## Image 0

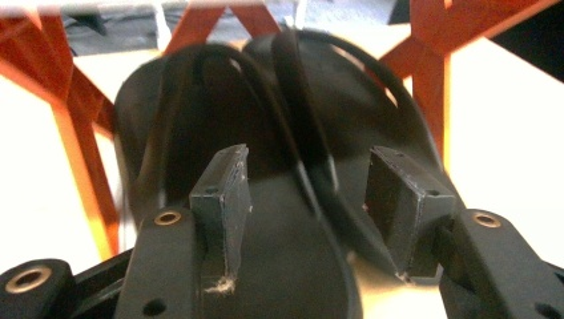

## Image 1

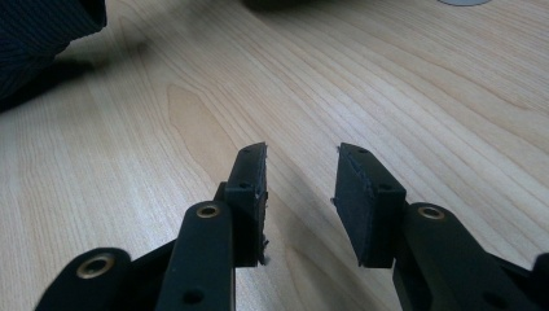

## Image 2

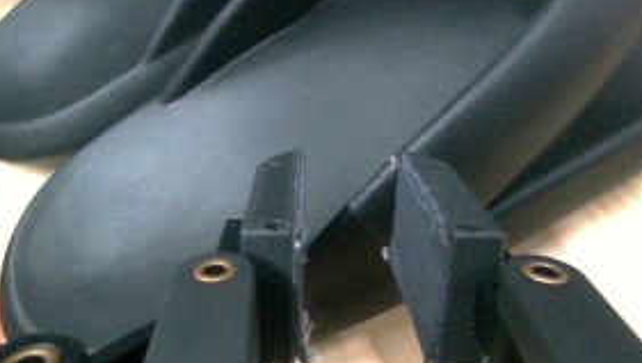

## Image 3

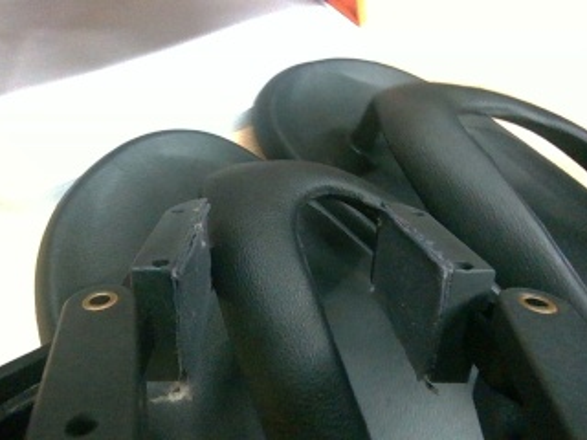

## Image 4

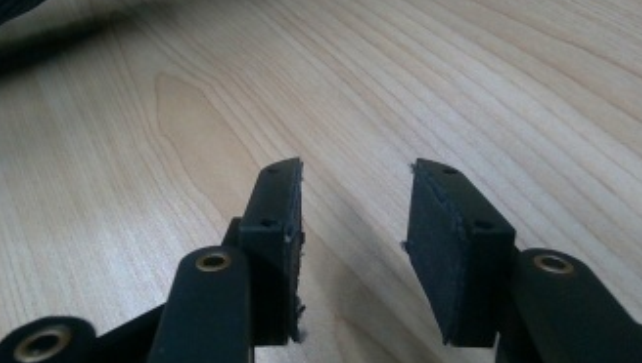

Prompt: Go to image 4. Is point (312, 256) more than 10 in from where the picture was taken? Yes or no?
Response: no

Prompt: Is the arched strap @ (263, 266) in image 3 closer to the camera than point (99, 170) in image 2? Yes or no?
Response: yes

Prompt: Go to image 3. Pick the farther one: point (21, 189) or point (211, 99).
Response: point (211, 99)

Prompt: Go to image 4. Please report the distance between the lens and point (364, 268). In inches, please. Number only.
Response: 5.1

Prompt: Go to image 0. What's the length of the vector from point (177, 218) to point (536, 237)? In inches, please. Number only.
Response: 10.5

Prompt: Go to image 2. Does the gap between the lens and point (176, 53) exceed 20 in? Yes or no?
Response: no

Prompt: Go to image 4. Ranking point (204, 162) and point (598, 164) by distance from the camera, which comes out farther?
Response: point (204, 162)

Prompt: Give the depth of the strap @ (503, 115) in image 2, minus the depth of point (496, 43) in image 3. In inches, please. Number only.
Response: -8.7

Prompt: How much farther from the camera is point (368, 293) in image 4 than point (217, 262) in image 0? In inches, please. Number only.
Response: 2.0

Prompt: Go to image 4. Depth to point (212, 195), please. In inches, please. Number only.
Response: 5.9

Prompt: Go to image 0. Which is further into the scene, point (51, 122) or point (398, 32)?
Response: point (398, 32)

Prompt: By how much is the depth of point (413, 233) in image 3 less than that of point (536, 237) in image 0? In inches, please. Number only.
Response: 4.9

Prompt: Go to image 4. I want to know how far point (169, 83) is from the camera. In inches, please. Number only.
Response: 7.2

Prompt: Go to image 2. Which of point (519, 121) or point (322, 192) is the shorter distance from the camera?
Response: point (519, 121)

